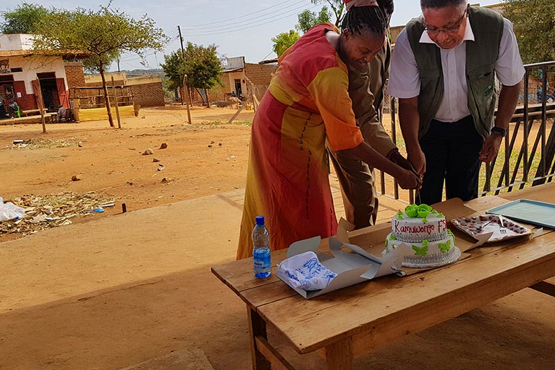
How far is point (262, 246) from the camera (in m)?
1.91
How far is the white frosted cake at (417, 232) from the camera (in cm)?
189.9
